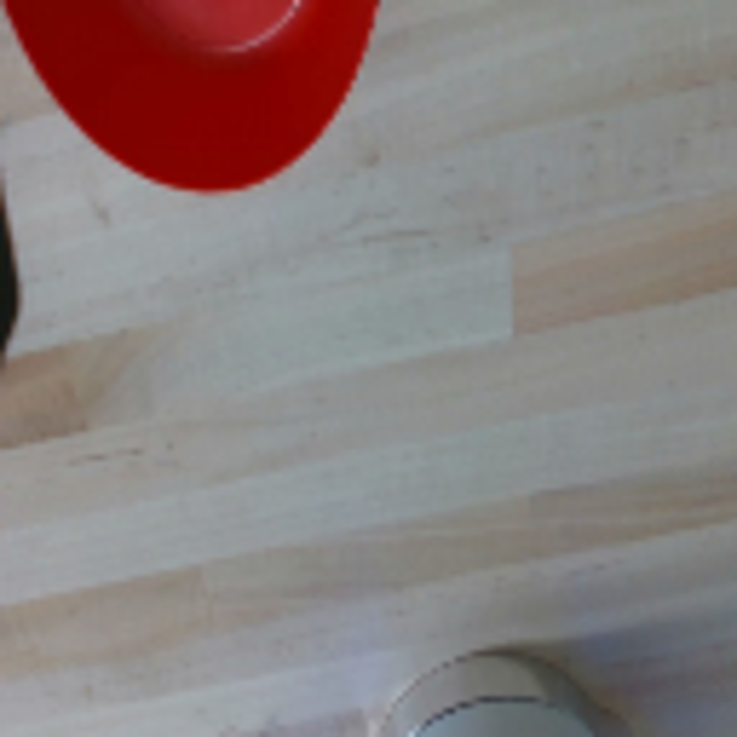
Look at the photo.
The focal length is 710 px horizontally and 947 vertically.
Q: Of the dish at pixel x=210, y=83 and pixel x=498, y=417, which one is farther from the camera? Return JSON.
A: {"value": "pixel x=498, y=417"}
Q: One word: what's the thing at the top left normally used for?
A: Serving
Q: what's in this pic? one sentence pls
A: A light wooden surface with part of a red dish at the top left, a rounded greyish object at the bottom and a dark sliver at the left edge.
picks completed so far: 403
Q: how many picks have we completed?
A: 403 picks
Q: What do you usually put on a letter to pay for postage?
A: A stamp
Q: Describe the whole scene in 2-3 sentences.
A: The camera looks down at a pale wooden surface made of joined strips, most of it empty. A red, bowl-like dish is cut off by the top edge, and a rounded grey-beige object pokes in from the bottom. A bit of something dark shows at the left edge.
